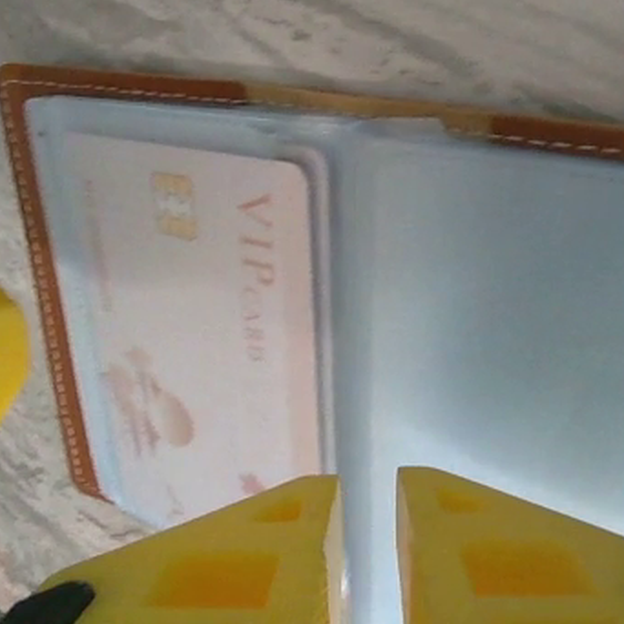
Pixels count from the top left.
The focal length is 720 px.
wrist camera vertical offset from the tool axis to the card holder at x=588, y=323 Should be 2.3 cm up.
Work out how far the gripper fingertips are from the thin credit card. My estimate: 5.5 cm.
Is the card holder at x=588, y=323 leftward or rightward of the gripper? That's right.
In the approach direction, what's the distance between the fingertips and the card holder at x=588, y=323? Around 0.8 cm forward.
